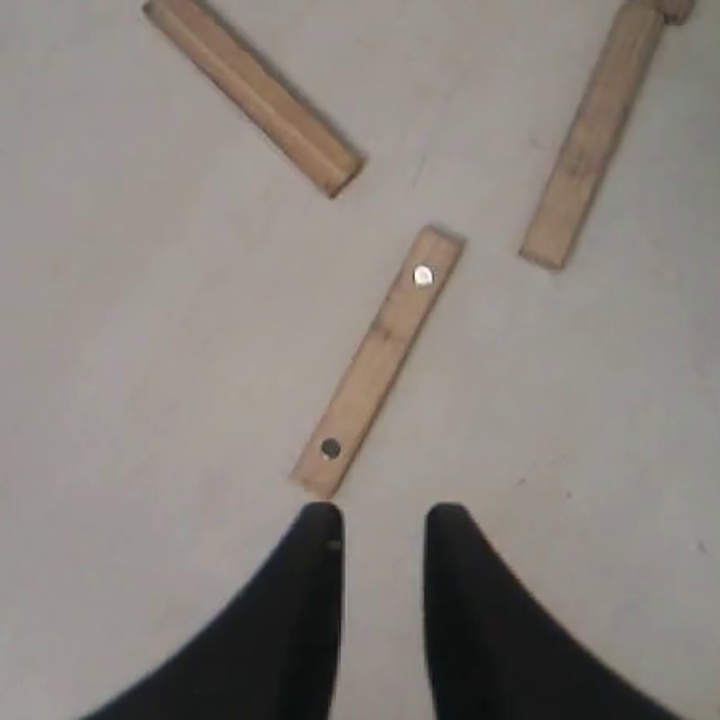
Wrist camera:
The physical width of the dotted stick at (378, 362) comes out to 1.9 cm.
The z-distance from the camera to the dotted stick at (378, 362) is 30.8 cm.
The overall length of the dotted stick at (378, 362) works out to 11.5 cm.
